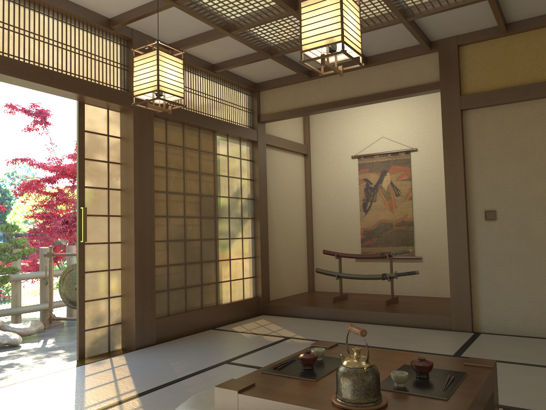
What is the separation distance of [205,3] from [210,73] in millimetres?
1573

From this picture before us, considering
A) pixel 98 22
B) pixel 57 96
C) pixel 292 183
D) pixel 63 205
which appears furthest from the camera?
pixel 57 96

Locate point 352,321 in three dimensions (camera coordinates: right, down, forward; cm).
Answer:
(90, 132, 536)

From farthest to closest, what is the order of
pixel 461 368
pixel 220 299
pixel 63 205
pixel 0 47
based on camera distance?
pixel 63 205 → pixel 220 299 → pixel 0 47 → pixel 461 368

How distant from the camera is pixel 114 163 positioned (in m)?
4.45

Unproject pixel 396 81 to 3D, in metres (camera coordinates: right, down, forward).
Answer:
(1.37, -1.36, 5.24)

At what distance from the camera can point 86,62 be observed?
413cm

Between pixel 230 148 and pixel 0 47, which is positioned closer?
pixel 0 47

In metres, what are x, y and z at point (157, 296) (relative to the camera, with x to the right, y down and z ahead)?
(-1.15, 0.90, 4.67)

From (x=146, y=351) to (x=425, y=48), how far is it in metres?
4.06

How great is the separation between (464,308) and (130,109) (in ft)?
12.4

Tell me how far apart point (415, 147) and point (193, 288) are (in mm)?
3539

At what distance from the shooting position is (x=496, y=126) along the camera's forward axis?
15.3 ft

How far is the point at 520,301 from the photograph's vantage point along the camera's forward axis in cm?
450

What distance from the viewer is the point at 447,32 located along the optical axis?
475 centimetres

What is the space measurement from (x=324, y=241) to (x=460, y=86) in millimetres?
3119

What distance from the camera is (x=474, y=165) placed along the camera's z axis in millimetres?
4770

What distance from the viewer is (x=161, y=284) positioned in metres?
4.73

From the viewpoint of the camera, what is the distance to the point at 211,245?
540 cm

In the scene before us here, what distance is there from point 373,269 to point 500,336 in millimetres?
2419

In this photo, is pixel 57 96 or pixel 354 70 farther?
pixel 57 96

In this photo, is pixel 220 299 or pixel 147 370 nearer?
pixel 147 370

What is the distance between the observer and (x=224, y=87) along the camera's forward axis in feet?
18.9
